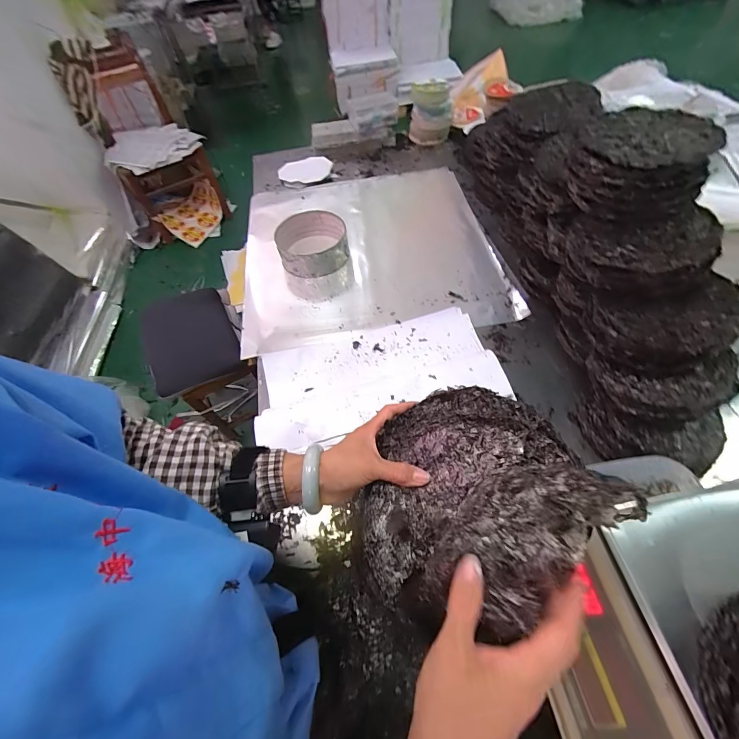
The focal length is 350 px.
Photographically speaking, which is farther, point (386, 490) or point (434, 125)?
point (434, 125)

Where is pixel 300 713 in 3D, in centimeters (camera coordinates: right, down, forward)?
(-6.8, 34.0, 34.9)

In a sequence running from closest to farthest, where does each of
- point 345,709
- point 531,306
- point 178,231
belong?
point 345,709
point 531,306
point 178,231

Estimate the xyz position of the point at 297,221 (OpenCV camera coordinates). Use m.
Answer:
(-0.215, -0.443, 1.055)

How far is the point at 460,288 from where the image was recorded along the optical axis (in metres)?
0.948

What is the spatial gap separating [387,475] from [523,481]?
131 millimetres

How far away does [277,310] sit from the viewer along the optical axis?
0.974 m

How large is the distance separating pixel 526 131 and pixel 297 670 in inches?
42.42

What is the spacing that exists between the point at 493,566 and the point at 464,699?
0.078m

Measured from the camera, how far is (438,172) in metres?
1.244

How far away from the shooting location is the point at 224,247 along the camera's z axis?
207.4 centimetres

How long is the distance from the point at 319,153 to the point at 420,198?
1.563 ft

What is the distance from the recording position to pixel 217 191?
212.9 cm

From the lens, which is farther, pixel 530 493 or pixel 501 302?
pixel 501 302

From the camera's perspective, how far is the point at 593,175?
587 millimetres

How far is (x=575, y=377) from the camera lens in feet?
2.566

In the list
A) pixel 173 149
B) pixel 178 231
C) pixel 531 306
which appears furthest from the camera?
pixel 178 231

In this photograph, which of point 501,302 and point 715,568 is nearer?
point 715,568

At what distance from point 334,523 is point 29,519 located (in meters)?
0.560

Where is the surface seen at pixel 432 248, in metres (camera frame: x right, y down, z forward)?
(0.187, -0.362, 1.054)

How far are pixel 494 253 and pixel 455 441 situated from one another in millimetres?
824

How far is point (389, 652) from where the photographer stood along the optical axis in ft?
1.571

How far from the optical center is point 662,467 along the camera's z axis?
0.533 m
